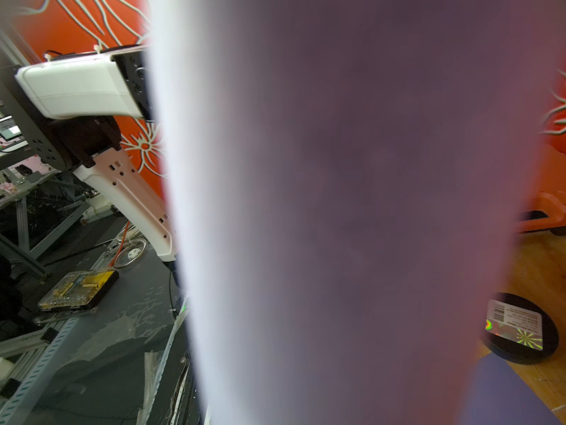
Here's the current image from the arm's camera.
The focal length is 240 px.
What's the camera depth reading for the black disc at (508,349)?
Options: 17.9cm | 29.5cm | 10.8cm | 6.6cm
29.5cm
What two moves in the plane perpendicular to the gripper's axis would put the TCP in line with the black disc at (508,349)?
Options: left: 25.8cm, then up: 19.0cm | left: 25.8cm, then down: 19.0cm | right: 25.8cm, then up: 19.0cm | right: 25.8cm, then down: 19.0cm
right: 25.8cm, then down: 19.0cm
